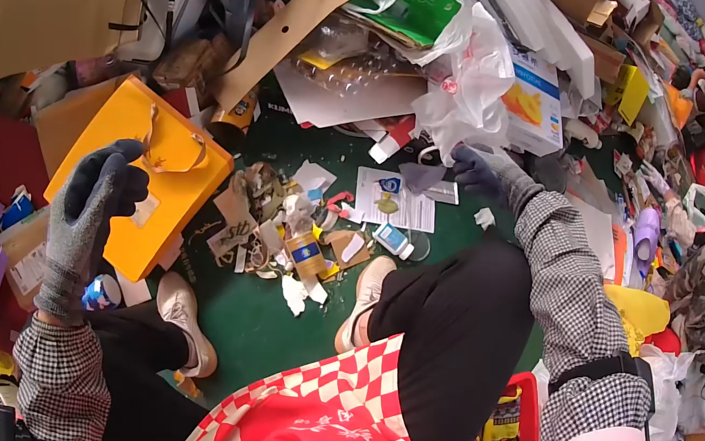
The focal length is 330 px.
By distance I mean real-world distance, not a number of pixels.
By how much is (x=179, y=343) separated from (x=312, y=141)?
58.1cm

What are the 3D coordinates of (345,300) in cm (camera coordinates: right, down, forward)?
(-1.6, 18.4, 74.3)

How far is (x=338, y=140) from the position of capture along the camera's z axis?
865 millimetres

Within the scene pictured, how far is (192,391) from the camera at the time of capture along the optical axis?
1.964 feet

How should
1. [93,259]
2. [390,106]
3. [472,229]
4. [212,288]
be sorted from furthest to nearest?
[472,229]
[390,106]
[212,288]
[93,259]

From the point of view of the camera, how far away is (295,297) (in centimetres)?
71.8

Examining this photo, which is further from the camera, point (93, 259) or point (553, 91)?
point (553, 91)

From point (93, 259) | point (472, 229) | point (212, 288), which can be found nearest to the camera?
point (93, 259)

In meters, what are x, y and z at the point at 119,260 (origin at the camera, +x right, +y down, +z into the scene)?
(-0.492, 0.070, 0.565)

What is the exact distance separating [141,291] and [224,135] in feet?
1.474

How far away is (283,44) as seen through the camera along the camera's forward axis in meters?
0.679

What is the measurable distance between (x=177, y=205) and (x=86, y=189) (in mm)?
435

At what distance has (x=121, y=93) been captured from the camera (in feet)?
1.767

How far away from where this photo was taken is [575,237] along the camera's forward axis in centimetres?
30.3

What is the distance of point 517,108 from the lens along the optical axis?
778mm

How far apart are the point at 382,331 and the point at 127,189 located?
0.436 meters

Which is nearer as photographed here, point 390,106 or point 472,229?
point 390,106

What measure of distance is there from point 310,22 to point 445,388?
743 millimetres

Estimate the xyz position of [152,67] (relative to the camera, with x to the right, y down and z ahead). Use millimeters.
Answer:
(-507, -422, 679)

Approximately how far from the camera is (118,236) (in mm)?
566

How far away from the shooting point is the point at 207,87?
2.412ft

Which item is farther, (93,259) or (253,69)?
(253,69)

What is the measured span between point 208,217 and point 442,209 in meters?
0.591
